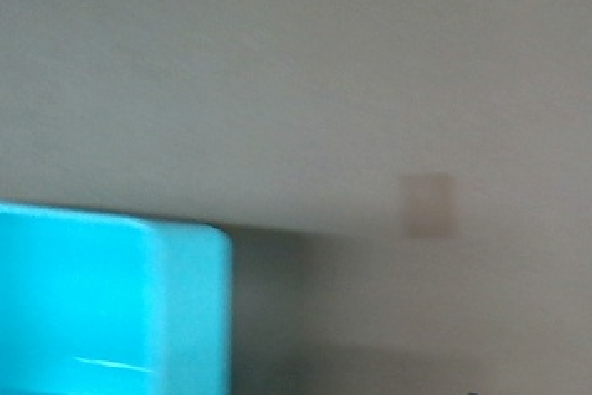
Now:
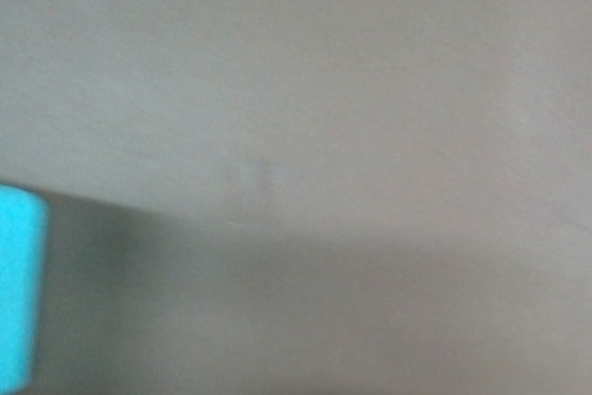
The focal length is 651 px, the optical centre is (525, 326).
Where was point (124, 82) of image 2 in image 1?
[293, 111]
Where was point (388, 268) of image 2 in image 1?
[563, 267]
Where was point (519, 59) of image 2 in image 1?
out of view
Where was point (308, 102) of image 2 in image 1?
[473, 112]
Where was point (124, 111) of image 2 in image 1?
[295, 139]
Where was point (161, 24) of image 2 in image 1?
[324, 49]
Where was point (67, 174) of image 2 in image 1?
[246, 207]
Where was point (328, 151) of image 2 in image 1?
[496, 158]
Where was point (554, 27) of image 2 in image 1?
out of view
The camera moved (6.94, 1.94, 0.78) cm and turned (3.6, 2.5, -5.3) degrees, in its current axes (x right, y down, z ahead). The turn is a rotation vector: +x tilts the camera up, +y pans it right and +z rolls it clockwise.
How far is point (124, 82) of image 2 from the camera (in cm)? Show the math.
In image 1: (293, 111)
Lens distortion: small
Without the rotation = (293, 111) rotated by (-3.6, -2.5, 5.3) degrees = (284, 131)
Disparity in x = 284 - 124 = 160 px
Pixels from centre = 284 - 525 = -241 px
Depth = (focal length * move right - pixels from centre * move ahead) / disparity = (651 * 6.94 - (-241) * 0.78) / 160 = (4517.94 - (-187.98)) / 160 = 4705.92 / 160 = 29.4 cm
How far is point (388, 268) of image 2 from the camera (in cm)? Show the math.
In image 1: (563, 267)
Lens distortion: small
Without the rotation = (563, 267) rotated by (-3.6, -2.5, 5.3) degrees = (538, 311)
Disparity in x = 538 - 388 = 150 px
Pixels from centre = 538 - 525 = 13 px
Depth = (focal length * move right - pixels from centre * move ahead) / disparity = (651 * 6.94 - 13 * 0.78) / 150 = (4517.94 - 10.14) / 150 = 4507.8 / 150 = 30.1 cm
